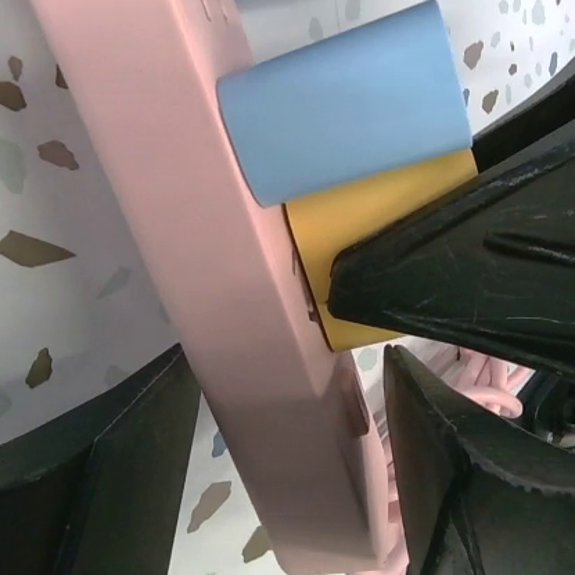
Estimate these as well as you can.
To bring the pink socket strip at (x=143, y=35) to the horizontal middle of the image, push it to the right.
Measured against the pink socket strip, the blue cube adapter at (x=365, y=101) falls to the right in the image.
